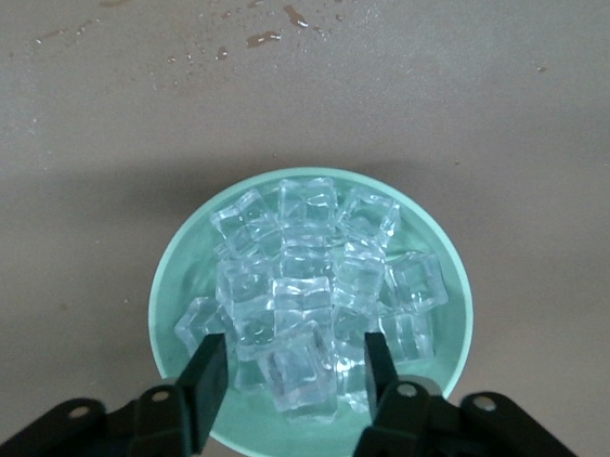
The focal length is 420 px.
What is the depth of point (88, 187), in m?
0.215
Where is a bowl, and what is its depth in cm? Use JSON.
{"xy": [248, 426], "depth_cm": 18.9}
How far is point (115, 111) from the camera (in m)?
0.208
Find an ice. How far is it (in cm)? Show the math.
Pixel: (414, 274)
Edge pixels: (408, 253), (423, 312)
Size in pixels = √((423 - 408)² + (312 - 253)²) = 61 px
Actual size ≈ 2.8 cm
Distance = focal length · actual size / size in pixels = 420 · 2.8 / 61 = 19.3 cm
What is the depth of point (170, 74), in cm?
20.6
